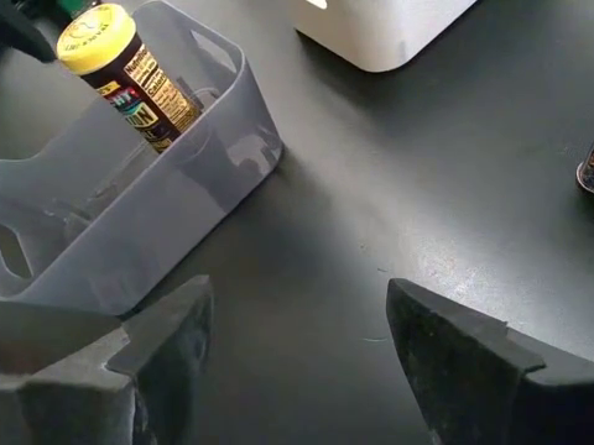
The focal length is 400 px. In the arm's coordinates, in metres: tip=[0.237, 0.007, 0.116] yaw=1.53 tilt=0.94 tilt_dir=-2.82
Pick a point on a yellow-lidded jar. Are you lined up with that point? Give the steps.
Yellow-lidded jar: at (103, 51)
Where the gripper would land, going straight down: (385, 363)
Offset right in the picture ≈ -0.117 m
Offset up in the picture ≈ 0.162 m
Picture right, in the arm's axes = (cos(yaw), sin(yaw)) = (cos(1.53), sin(1.53)) = (0.041, 0.999)
Picture up, in the arm's axes = (-sin(yaw), cos(yaw)) = (-0.999, 0.041)
Move = offset right × picture right + offset up × picture up = -0.117 × (0.041, 0.999) + 0.162 × (-0.999, 0.041) = (-0.167, -0.110) m
Target = tip + move = (0.237, 0.007) + (-0.167, -0.110) = (0.070, -0.103) m
Distance to move = √((-0.167)² + (-0.110)²) = 0.200 m
Lined up (within 0.02 m)? 0.200 ≥ 0.02, so no
